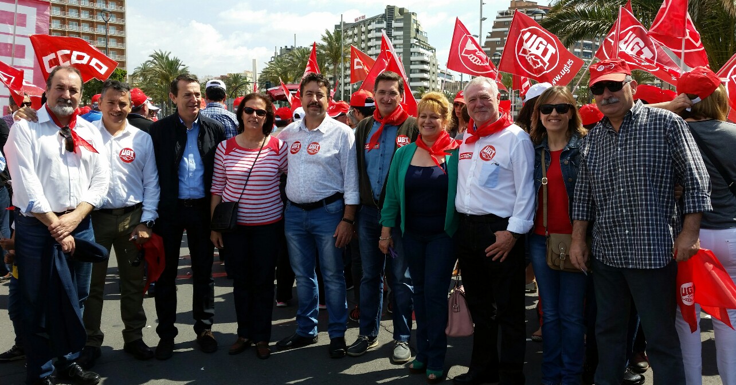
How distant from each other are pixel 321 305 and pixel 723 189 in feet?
13.5

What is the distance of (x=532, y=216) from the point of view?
12.2 feet

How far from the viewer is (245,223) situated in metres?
4.60

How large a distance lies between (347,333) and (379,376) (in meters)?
1.04

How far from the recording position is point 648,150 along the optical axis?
120 inches

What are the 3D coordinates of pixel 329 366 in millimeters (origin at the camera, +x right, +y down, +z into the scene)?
(-309, 1410, 4453)

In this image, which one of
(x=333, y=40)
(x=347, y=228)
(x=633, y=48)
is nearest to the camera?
(x=347, y=228)

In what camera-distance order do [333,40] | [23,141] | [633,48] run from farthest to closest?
1. [333,40]
2. [633,48]
3. [23,141]

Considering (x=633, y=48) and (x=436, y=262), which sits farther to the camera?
(x=633, y=48)

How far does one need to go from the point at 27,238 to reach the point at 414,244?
9.04ft

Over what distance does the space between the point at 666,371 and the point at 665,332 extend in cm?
23

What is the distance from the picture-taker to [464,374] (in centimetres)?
408

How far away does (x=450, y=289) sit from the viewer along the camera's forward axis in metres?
6.80

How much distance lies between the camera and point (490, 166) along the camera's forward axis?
148 inches

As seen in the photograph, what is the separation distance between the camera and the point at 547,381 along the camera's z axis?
153 inches

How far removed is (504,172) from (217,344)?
9.78 feet

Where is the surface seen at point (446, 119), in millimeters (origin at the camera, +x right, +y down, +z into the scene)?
(596, -557, 4188)

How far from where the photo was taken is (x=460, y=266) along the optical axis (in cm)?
412

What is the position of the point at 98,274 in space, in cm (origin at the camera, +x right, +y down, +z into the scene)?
(-224, 68, 455)

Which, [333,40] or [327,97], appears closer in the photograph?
[327,97]

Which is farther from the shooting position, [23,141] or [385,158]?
[385,158]

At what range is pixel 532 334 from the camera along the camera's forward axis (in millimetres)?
5188

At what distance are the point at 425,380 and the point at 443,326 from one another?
44 cm
